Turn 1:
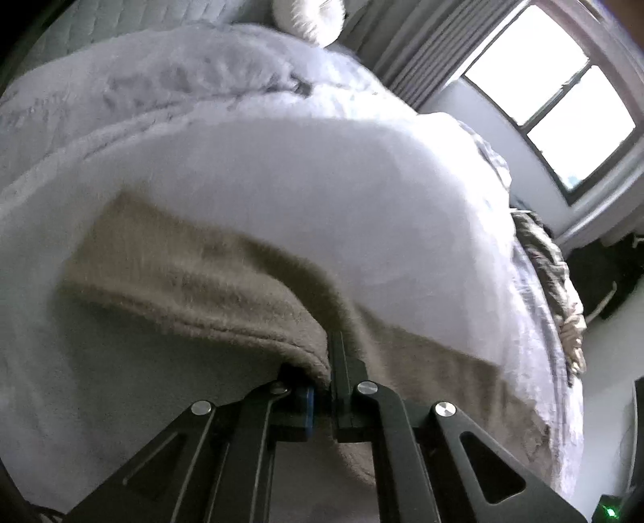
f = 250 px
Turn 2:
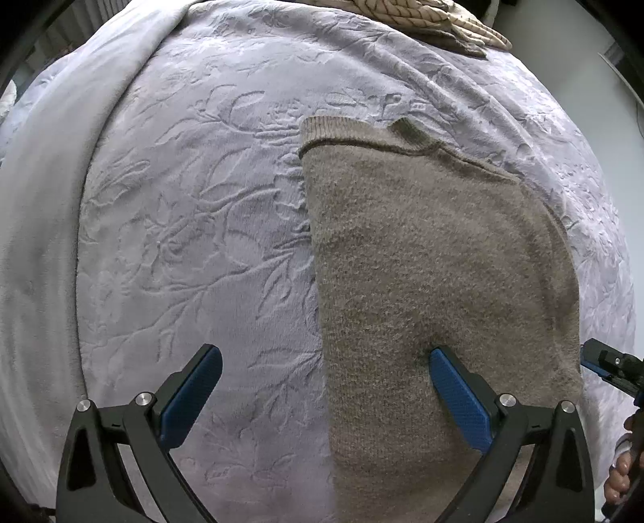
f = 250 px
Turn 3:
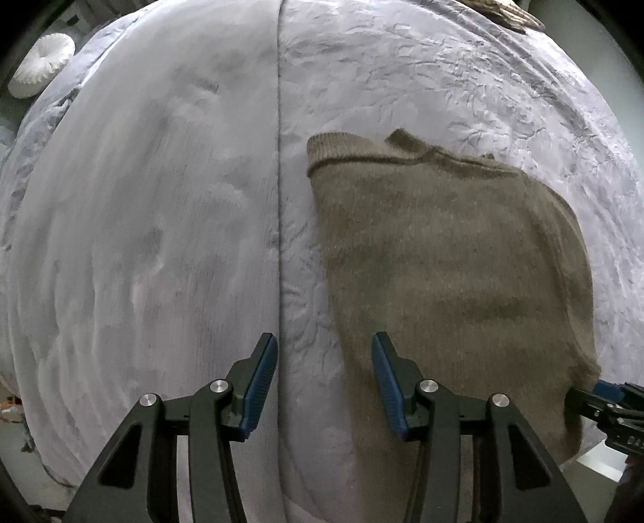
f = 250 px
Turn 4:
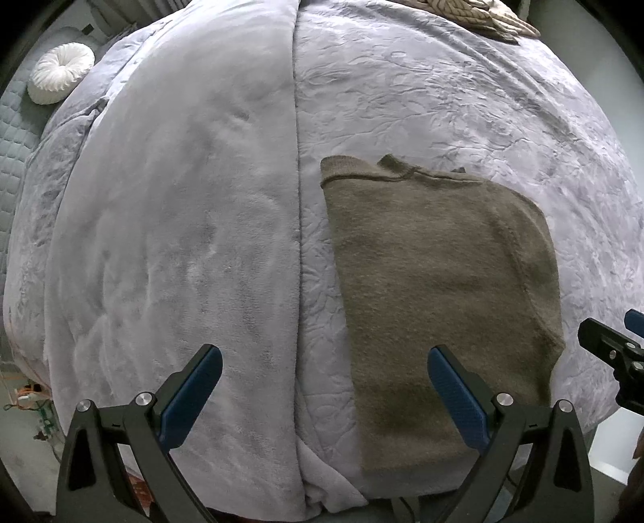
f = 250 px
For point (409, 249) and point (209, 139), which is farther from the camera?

point (209, 139)

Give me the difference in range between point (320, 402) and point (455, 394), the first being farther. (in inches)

6.9 inches

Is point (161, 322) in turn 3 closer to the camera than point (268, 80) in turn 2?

yes

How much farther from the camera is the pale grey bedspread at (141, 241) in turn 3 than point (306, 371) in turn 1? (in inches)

3.6 inches

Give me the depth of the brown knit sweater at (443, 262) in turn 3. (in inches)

6.2 inches

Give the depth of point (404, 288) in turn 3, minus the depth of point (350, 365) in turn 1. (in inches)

2.4 inches

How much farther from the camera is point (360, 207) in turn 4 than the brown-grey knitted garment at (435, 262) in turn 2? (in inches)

4.5 inches

